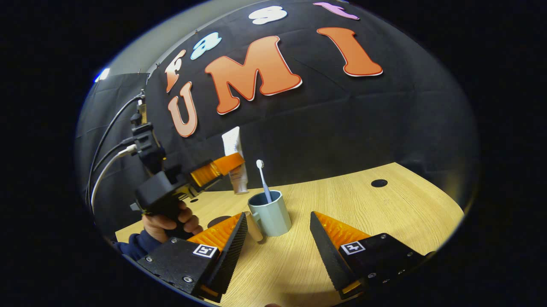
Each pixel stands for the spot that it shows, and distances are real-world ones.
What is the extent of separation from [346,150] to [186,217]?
0.49 m

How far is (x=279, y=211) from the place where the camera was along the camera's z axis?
25.4 cm

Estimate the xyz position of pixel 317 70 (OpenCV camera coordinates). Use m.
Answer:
(0.140, -0.322, 0.347)

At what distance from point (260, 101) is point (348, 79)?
1.044 ft

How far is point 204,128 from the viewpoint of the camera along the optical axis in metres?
0.57

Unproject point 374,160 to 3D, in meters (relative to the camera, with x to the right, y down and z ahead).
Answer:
(0.368, 0.011, 0.406)

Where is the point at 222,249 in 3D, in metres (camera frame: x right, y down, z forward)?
(-0.037, 0.075, 0.072)

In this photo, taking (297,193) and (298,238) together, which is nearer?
(298,238)

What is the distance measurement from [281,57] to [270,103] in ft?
0.67

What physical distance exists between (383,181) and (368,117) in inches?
9.39

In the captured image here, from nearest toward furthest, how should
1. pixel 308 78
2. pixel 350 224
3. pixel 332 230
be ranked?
pixel 332 230, pixel 350 224, pixel 308 78

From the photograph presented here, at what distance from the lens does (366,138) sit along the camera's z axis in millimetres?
391

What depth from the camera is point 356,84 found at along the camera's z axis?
1.071ft

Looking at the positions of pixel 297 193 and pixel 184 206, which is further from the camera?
pixel 297 193

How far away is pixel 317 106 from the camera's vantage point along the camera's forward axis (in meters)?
0.40

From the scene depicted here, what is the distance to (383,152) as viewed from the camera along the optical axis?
1.255 feet

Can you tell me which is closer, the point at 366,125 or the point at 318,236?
the point at 318,236

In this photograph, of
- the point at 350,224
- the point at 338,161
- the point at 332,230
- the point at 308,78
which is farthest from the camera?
the point at 338,161

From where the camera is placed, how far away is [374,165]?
1.356 ft

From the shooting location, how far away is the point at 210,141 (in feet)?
1.94

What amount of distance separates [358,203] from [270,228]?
214 mm

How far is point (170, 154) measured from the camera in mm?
656

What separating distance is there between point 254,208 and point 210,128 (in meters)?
0.48
